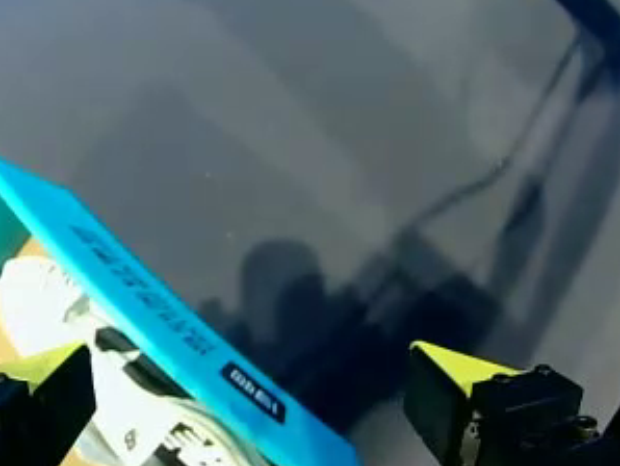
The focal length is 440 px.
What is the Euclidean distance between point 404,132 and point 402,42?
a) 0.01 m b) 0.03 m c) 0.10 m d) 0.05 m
c)
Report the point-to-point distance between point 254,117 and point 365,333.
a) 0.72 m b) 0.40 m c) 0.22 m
c)
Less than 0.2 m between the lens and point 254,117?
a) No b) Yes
a)
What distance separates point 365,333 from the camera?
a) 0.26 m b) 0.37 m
b)
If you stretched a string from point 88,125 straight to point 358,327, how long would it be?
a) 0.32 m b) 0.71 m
a)
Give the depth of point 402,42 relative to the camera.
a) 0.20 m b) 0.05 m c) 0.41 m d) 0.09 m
c)
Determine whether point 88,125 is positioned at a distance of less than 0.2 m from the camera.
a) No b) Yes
a)
